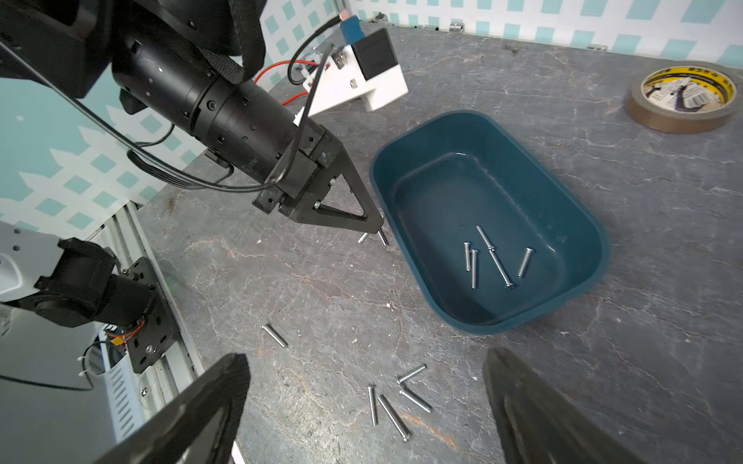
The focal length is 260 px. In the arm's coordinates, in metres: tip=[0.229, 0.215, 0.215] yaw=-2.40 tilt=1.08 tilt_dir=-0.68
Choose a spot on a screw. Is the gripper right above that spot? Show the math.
Screw: at (401, 427)
Going straight down, the gripper lands at: (424, 398)
Error right in the picture ~ -0.025 m
Error up in the picture ~ -0.022 m
Picture right, in the arm's axes = (cos(yaw), sin(yaw)) = (cos(-2.40), sin(-2.40)) = (-0.737, -0.675)
Picture up, in the arm's axes = (-sin(yaw), cos(yaw)) = (0.675, -0.737)
Move = error right * picture right + error up * picture up = -0.025 * (-0.737, -0.675) + (-0.022) * (0.675, -0.737) = (0.004, 0.033) m
Goal = tip + move = (0.229, 0.215) + (0.004, 0.033) = (0.233, 0.248) m
Distance to move = sqrt(0.004**2 + 0.033**2) = 0.033 m
Lined up (within 0.02 m)? 0.033 >= 0.02, so no
